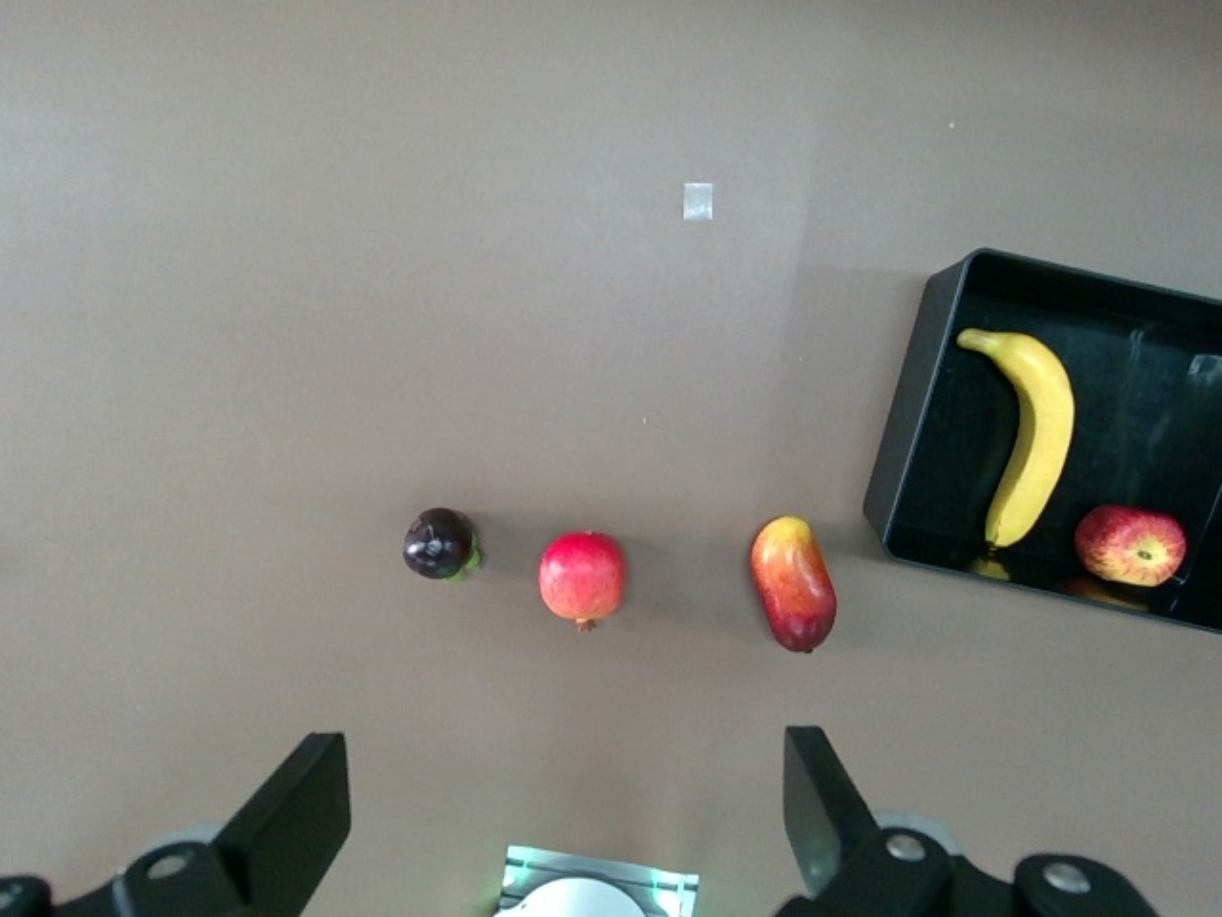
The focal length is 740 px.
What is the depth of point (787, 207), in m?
0.623
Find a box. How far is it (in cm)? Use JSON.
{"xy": [1138, 344], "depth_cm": 63.0}
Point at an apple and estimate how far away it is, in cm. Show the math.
Position in the image: (1131, 545)
Edges: (1124, 583), (1135, 509)
Apparent size = sqrt((1135 - 1124)^2 + (583 - 509)^2) = 75 px
True size ≈ 6.1 cm
Depth = focal length * true size / apparent size = 740 * 6.1 / 75 = 60.2 cm
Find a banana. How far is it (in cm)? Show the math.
Position in the image: (1037, 377)
Edges: (1010, 332), (1036, 518)
Apparent size = sqrt((1036 - 1010)^2 + (518 - 332)^2) = 188 px
True size ≈ 15.7 cm
Depth = focal length * true size / apparent size = 740 * 15.7 / 188 = 61.8 cm
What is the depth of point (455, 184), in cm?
63.3
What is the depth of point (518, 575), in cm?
69.4
